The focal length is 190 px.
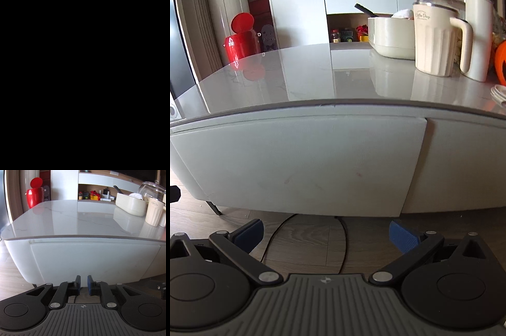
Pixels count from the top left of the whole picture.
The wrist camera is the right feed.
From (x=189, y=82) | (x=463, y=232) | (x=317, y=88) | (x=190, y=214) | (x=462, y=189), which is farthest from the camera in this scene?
(x=189, y=82)

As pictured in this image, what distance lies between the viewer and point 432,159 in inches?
10.66

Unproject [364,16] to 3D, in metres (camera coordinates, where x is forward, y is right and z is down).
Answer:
(1.320, 0.257, -1.357)

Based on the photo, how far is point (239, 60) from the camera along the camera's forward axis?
0.621 m

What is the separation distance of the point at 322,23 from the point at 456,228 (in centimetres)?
158.4

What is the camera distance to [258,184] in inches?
13.09

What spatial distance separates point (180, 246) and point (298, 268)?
1.456ft

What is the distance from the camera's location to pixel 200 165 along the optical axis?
31.0 centimetres

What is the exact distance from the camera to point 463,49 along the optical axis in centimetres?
21.4

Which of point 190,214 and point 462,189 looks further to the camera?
point 190,214

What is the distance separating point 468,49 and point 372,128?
0.714 feet

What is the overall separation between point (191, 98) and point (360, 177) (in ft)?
1.378

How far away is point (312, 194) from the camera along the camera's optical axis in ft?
1.116

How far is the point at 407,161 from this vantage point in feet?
0.890

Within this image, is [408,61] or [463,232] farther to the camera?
[463,232]

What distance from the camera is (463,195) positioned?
1.067ft

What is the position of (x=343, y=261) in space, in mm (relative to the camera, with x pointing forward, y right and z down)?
(455, 17, 240)
